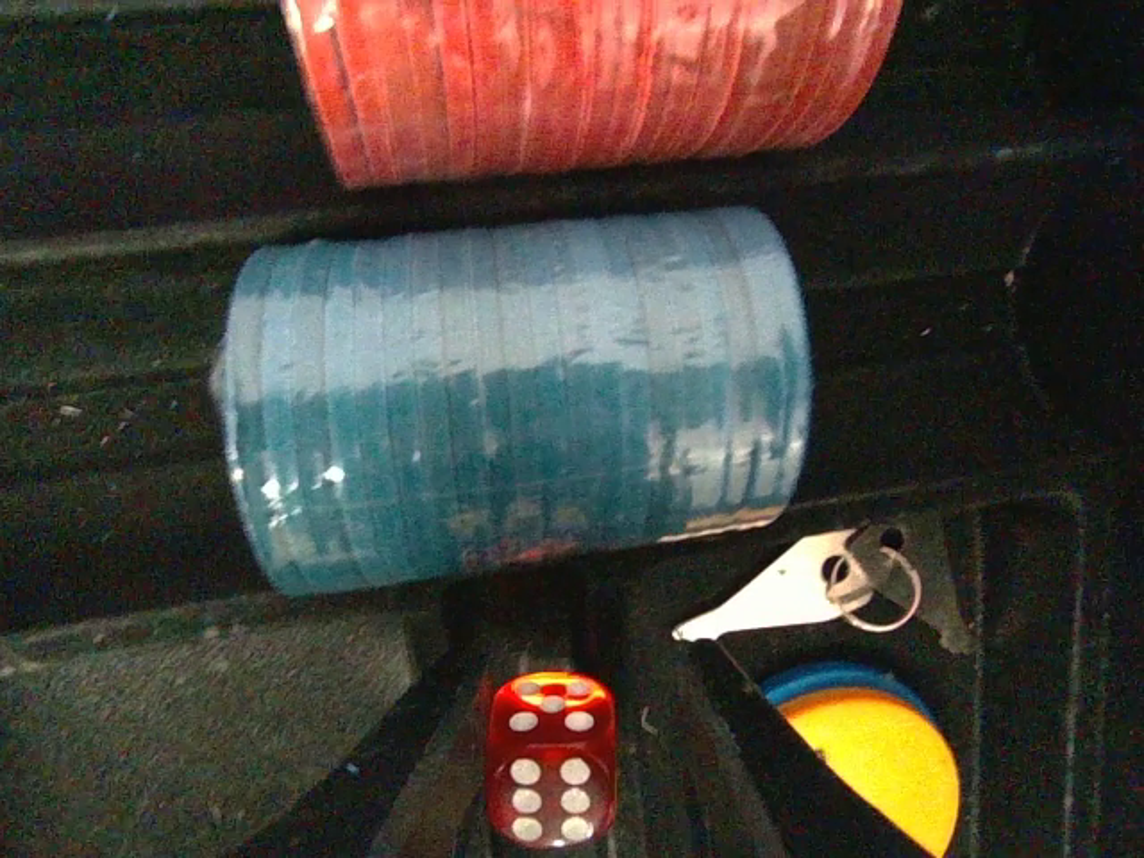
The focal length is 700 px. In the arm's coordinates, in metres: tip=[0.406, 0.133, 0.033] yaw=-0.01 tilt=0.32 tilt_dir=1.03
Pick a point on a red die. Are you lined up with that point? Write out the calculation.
Red die: at (549, 746)
Spot straight below the gripper: (580, 676)
Offset right in the image ~ -0.006 m
Offset up in the image ~ -0.003 m
Image right, in the arm's axes = (cos(yaw), sin(yaw)) = (cos(-0.01), sin(-0.01)) = (1.000, -0.010)
Image up, in the arm's axes = (-sin(yaw), cos(yaw)) = (0.010, 1.000)
Move = offset right * image right + offset up * image up = -0.006 * (1.000, -0.010) + (-0.003) * (0.010, 1.000) = (-0.006, -0.003) m
New position = tip + move = (0.406, 0.133) + (-0.006, -0.003) = (0.400, 0.130) m
Distance to move = sqrt((-0.006)**2 + (-0.003)**2) = 0.007 m
Lined up (within 0.02 m)? 0.007 < 0.02, so yes
